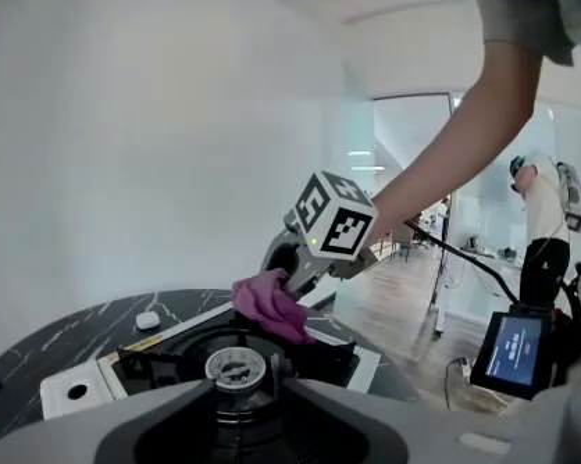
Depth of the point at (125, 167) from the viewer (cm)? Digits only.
63.7
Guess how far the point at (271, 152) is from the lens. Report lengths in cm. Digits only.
120.8
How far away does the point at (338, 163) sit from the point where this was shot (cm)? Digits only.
178.5
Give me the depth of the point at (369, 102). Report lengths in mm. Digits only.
2203
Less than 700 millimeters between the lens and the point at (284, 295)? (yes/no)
yes
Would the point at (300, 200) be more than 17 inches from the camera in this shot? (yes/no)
no
